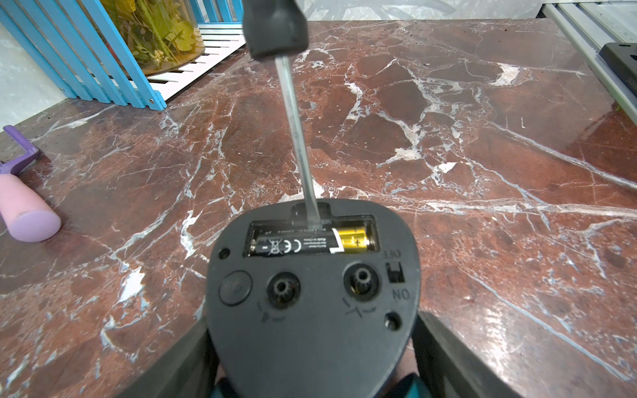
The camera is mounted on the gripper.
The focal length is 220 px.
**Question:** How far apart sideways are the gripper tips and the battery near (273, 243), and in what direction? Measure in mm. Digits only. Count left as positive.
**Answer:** 18

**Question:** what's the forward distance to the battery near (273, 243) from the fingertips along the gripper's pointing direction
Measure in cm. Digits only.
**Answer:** 1.2

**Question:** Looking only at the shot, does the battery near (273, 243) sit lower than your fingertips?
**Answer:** no

